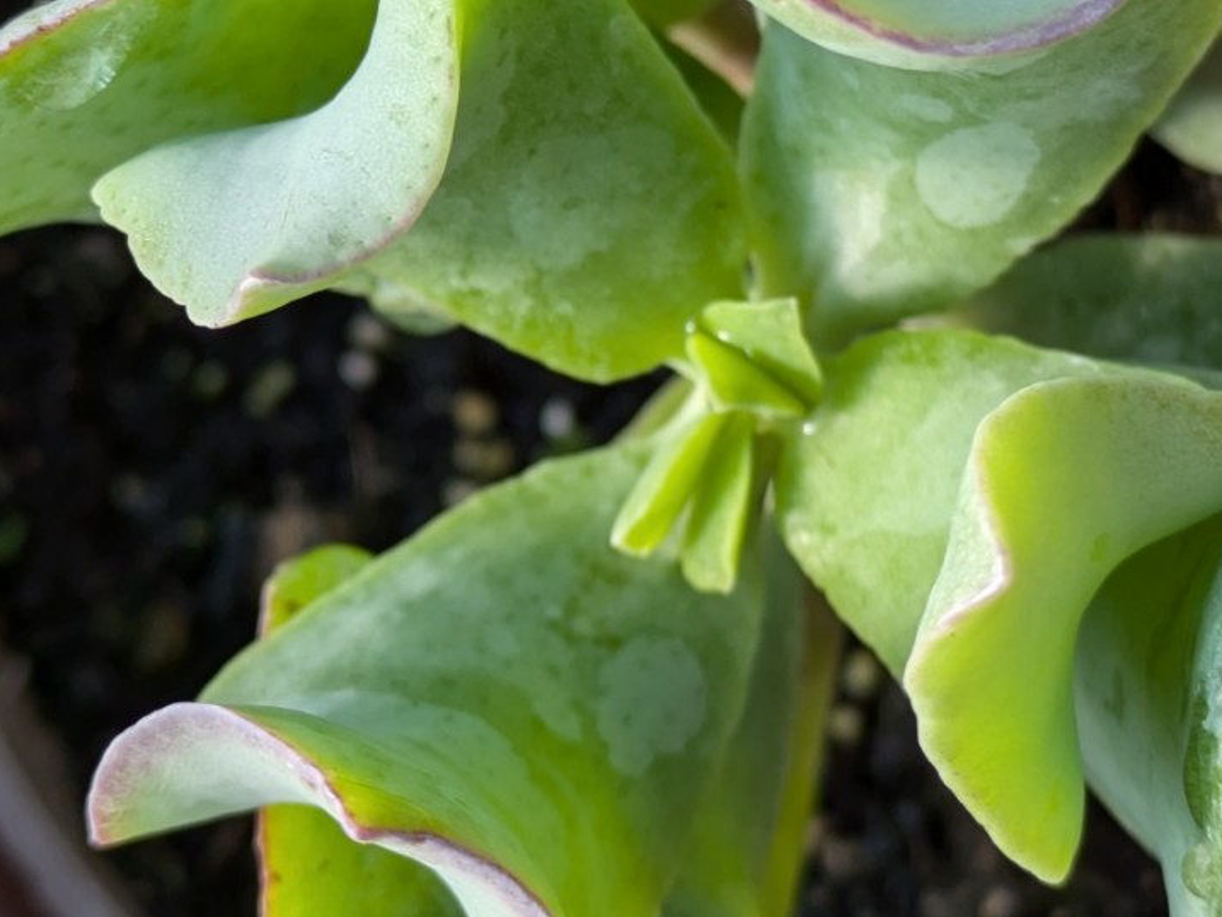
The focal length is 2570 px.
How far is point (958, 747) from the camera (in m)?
0.116
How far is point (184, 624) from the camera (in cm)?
20.9
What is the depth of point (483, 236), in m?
0.141
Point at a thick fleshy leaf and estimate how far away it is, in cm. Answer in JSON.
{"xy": [467, 155], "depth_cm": 13.6}
